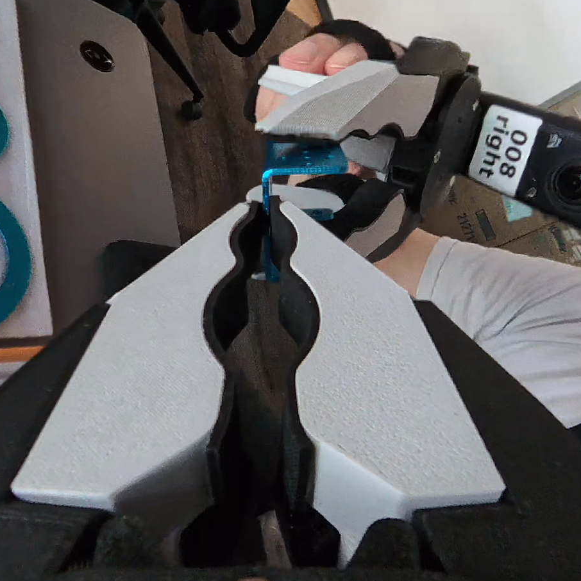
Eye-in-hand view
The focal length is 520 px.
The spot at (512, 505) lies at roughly 66 mm from the camera.
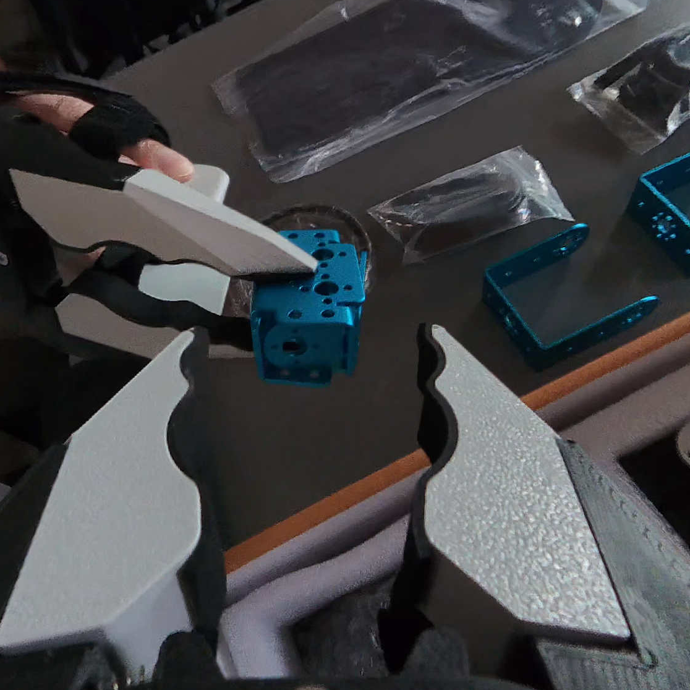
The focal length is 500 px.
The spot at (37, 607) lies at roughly 60 mm from the camera.
